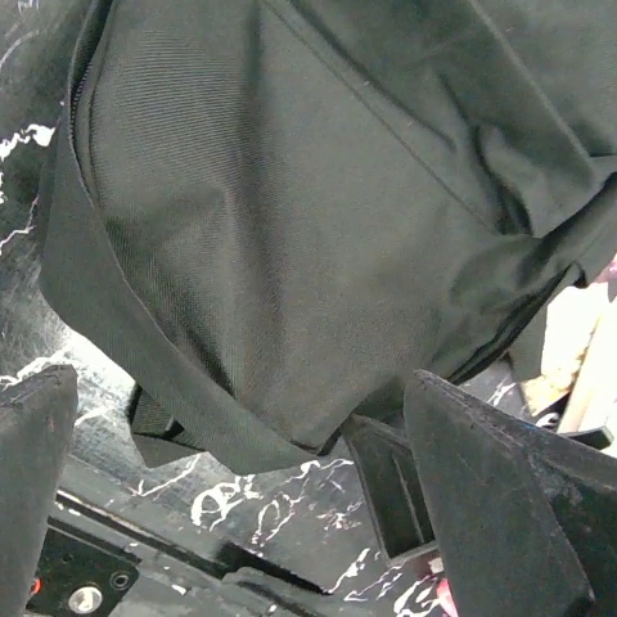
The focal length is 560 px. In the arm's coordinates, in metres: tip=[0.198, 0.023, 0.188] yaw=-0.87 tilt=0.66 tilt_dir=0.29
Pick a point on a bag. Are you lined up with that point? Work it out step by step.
Bag: at (350, 170)
Where the gripper would land if lowered vertically: (181, 304)
Offset right in the picture ≈ 0.099 m
Offset up in the picture ≈ 0.050 m
Picture right, in the arm's axes = (cos(yaw), sin(yaw)) = (cos(-0.87), sin(-0.87)) = (0.645, -0.764)
Picture up, in the arm's axes = (-sin(yaw), cos(yaw)) = (0.764, 0.645)
Move = offset right × picture right + offset up × picture up = 0.099 × (0.645, -0.764) + 0.050 × (0.764, 0.645) = (0.102, -0.043) m
Goal = tip + move = (0.198, 0.023) + (0.102, -0.043) = (0.300, -0.020) m
Distance to move = √(0.102² + (-0.043)²) = 0.111 m
Lined up (within 0.02 m)? 0.111 ≥ 0.02, so no
